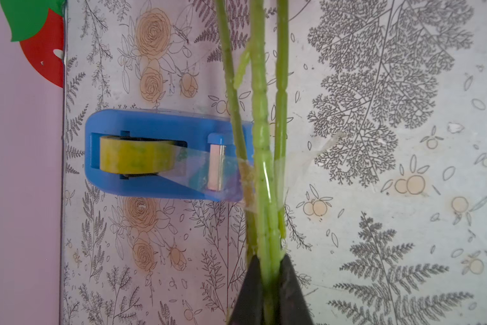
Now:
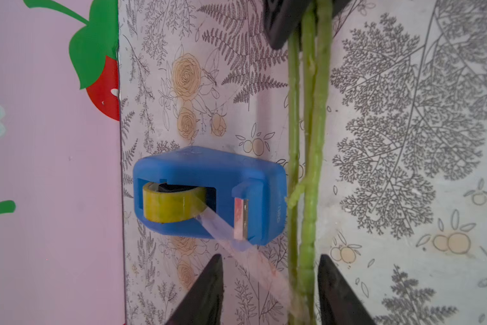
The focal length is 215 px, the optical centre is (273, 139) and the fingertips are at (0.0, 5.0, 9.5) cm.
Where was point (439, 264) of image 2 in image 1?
[399, 206]
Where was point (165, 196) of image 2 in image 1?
[128, 143]
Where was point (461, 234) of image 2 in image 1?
[417, 176]
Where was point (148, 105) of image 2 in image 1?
[103, 65]
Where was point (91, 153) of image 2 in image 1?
[23, 120]
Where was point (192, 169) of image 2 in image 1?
[159, 120]
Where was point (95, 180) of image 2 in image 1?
[27, 152]
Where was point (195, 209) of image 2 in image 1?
[159, 163]
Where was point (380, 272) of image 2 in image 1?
[349, 220]
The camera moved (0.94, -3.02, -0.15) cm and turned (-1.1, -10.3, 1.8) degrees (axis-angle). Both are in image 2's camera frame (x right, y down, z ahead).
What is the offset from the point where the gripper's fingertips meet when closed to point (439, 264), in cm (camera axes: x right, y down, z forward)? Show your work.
In image 1: (399, 206)
Lens distortion: small
Without the rotation = (399, 206) rotated by (1.1, 10.3, -1.8) degrees = (459, 205)
Shift in y = 205 - 264 = -59 px
Pixels from centre = 205 - 139 = 66 px
Depth = (focal length * move down - pixels from centre * move ahead) / shift = (215 * (-3.02) - 66 * (-0.15)) / (-59) = (-649.3 - (-9.9)) / (-59) = -639.4 / (-59) = 10.8 cm
Right of the camera: about 8.4 cm
Down from the camera: about 5.9 cm
From the fingertips = (right, down, depth) - fingertips = (8.4, 5.9, 10.8) - (0.0, 5.0, 9.5) = (8.4, 0.9, 1.3) cm
If I closed now, would that point be between the fingertips? no
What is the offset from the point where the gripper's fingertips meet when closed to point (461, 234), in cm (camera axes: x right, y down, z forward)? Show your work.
In image 1: (417, 176)
Lens distortion: small
Without the rotation = (417, 176) rotated by (1.1, 10.3, -1.8) degrees = (482, 171)
Shift in y = 171 - 234 = -63 px
Pixels from centre = 171 - 139 = 32 px
Depth = (focal length * move down - pixels from centre * move ahead) / shift = (215 * (-3.02) - 32 * (-0.15)) / (-63) = (-649.3 - (-4.8)) / (-63) = -644.5 / (-63) = 10.2 cm
Right of the camera: about 8.9 cm
Down from the camera: about 4.2 cm
From the fingertips = (right, down, depth) - fingertips = (8.9, 4.2, 10.2) - (0.0, 5.0, 9.5) = (8.9, -0.8, 0.7) cm
If I closed now, would that point be between the fingertips? no
